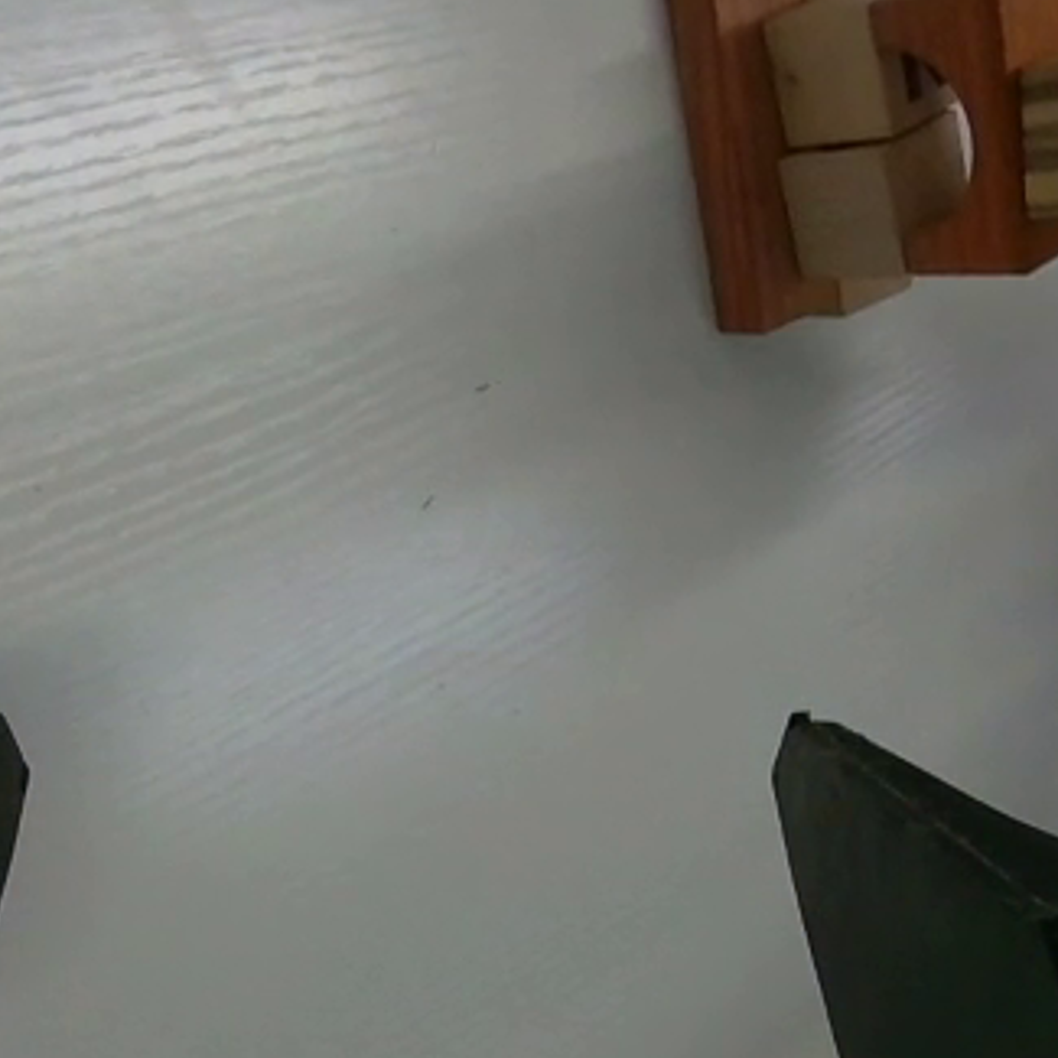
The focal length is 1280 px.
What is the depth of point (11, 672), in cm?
23.2
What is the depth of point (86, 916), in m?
0.250
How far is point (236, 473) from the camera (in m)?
0.251
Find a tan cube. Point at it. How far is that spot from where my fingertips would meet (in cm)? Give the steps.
Where the fingertips would meet: at (390, 753), depth ≈ 14.9 cm
Tan cube: at (861, 200), depth ≈ 28.8 cm
Ahead = object depth - fingertip depth = 28.8 - 14.9 = 13.9 cm
Right of the fingertips ≈ 10.0 cm
Down from the fingertips ≈ -10.8 cm
Straight-line distance = sqrt(ahead^2 + right^2 + down^2) = sqrt(13.9^2 + 10.0^2 + (-10.8)^2) = 20.2 cm
